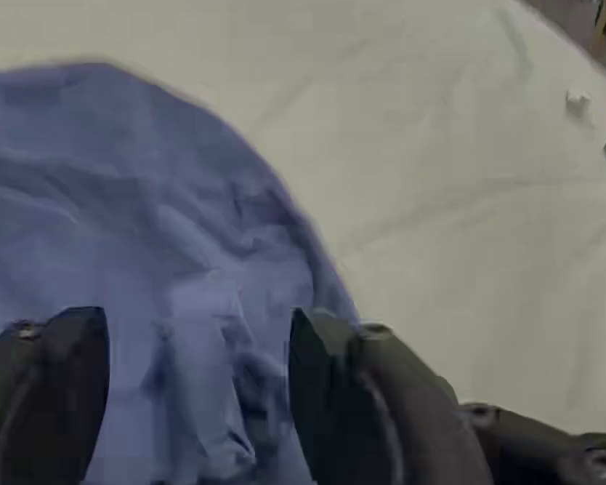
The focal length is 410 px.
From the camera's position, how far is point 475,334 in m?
0.227

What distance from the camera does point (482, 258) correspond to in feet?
0.850

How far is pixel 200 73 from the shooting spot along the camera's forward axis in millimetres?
310

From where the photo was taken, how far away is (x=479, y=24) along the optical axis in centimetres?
49.7

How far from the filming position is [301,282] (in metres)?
0.210

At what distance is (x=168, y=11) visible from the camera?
367 millimetres

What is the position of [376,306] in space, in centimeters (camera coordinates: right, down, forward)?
(4.0, 3.5, 22.4)

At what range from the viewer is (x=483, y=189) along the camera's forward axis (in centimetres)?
29.7

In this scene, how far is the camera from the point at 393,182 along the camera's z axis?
0.281m

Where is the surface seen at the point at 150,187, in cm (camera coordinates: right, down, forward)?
(-7.5, -2.6, 19.4)

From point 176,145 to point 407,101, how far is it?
0.212m

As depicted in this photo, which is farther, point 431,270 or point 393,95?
point 393,95

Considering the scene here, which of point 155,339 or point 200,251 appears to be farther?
point 200,251

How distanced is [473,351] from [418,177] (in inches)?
4.96

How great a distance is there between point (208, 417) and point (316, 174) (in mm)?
168

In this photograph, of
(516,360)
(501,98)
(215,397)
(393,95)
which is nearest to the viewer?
(215,397)

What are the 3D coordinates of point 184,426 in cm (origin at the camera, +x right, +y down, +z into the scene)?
(-4.2, 7.6, 15.4)

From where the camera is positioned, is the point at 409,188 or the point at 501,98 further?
the point at 501,98

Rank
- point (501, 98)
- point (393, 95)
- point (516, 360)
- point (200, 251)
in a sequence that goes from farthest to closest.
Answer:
point (501, 98), point (393, 95), point (516, 360), point (200, 251)

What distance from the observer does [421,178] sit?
11.35 inches

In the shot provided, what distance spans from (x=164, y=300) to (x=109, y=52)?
257 mm

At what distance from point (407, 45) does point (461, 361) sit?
331 mm
